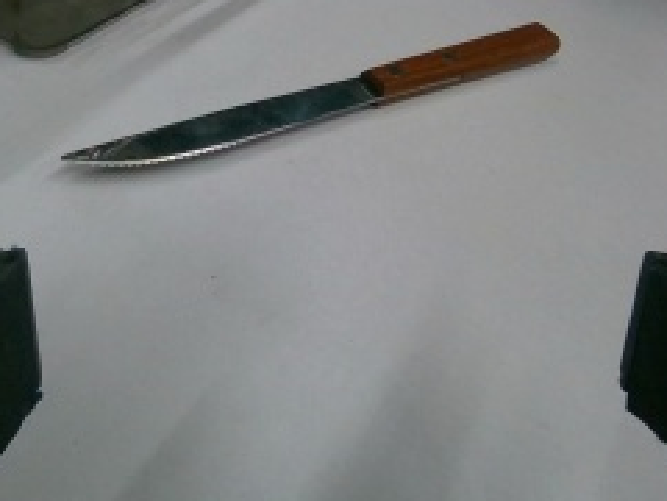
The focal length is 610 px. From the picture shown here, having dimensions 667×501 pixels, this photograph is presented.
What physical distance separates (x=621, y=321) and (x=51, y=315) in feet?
0.508

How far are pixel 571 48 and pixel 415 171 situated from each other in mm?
127

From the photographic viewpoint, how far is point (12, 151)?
0.167 meters

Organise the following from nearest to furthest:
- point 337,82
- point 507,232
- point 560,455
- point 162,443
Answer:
point 162,443, point 560,455, point 507,232, point 337,82

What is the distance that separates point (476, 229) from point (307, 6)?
4.97 inches

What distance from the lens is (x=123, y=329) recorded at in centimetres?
14.2

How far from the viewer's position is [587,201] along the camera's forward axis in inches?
8.33

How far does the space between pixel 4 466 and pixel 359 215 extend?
0.113 m

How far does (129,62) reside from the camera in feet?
0.667

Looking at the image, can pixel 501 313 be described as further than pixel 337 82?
No

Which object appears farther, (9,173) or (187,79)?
(187,79)

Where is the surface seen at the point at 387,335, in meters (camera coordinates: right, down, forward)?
(0.013, 0.022, 0.159)

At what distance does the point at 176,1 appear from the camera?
0.233 metres

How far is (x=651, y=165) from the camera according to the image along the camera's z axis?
0.765ft

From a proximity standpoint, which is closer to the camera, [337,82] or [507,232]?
[507,232]

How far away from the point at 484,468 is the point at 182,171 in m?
0.114

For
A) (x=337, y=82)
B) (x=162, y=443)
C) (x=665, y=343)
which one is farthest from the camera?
(x=337, y=82)

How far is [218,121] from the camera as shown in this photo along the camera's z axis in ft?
0.614

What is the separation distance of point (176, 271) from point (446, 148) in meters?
0.106

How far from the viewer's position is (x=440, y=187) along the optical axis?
0.199m

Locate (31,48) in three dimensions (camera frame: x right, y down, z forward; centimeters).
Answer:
(-10.2, -6.8, 19.2)

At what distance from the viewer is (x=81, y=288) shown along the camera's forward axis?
0.146 meters

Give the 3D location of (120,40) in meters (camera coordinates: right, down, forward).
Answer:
(-0.077, -0.076, 0.210)
